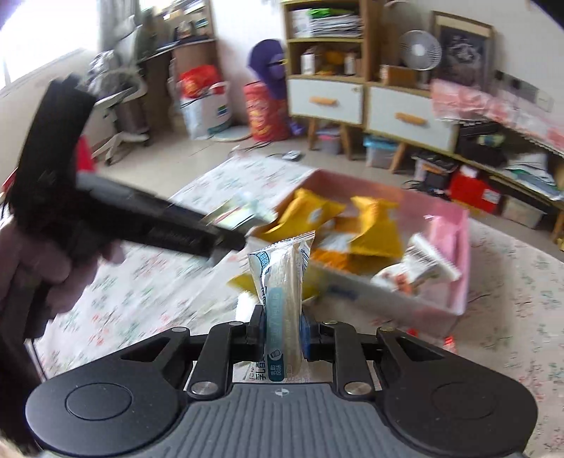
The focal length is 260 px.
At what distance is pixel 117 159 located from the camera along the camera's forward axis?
1.599 metres

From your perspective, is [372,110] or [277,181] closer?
[277,181]

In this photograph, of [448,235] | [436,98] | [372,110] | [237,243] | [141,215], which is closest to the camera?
[141,215]

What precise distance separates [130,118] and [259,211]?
2.235 meters

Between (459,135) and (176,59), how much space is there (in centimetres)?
169.8

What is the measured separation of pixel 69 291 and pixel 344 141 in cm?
121.1

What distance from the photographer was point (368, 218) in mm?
309

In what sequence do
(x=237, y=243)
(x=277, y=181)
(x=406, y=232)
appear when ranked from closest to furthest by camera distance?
(x=237, y=243)
(x=406, y=232)
(x=277, y=181)

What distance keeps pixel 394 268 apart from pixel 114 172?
1825 mm

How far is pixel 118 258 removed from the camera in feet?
0.488

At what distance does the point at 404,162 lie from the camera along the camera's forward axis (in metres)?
1.059

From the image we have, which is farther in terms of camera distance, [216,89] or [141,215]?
[216,89]

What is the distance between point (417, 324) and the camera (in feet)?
0.768

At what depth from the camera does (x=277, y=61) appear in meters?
1.037

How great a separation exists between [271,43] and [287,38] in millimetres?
173

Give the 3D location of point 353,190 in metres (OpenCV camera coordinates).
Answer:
(0.110, -0.093, 0.397)

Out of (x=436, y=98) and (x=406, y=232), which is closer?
(x=406, y=232)

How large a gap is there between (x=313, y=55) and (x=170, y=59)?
3.842 ft

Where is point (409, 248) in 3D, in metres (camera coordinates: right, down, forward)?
(0.140, -0.001, 0.268)

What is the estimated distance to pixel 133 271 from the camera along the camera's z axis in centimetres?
33.8

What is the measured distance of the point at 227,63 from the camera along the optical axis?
1.434m

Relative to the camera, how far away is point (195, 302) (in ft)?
0.969

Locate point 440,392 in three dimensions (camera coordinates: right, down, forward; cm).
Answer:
(3.8, 3.5, 4.8)
